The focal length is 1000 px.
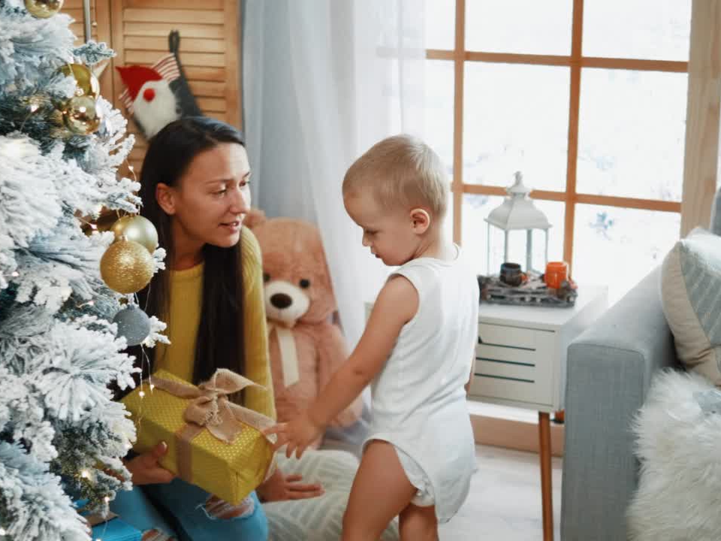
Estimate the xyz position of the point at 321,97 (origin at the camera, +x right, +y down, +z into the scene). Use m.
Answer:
(-0.12, -0.51, 2.95)

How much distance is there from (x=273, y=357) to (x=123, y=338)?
5.64ft

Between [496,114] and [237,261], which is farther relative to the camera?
[496,114]

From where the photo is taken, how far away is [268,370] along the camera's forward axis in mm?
2172

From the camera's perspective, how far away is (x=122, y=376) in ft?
3.94

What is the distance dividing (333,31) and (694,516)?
1729 millimetres

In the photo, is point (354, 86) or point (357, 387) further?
point (354, 86)

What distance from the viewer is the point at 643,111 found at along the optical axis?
2.86m

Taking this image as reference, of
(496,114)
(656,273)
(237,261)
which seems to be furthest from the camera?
(496,114)

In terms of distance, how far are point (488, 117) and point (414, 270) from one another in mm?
1379

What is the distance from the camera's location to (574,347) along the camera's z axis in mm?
2034

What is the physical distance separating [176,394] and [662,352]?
1015 mm

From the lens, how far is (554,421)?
3.00m

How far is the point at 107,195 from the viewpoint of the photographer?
49.7 inches

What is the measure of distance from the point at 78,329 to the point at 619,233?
206cm

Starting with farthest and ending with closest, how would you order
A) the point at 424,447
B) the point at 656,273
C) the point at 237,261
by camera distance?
the point at 656,273, the point at 237,261, the point at 424,447

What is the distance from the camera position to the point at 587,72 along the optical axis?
2894 mm

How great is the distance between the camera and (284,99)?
3.07 metres

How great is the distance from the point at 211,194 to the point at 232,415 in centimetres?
48

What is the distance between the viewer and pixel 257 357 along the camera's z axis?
6.98ft

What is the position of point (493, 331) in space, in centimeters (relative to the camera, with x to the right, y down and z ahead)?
(32, 15, 243)

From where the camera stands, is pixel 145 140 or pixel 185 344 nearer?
pixel 185 344

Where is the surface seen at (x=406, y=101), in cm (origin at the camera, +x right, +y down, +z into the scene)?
(13, -48, 287)
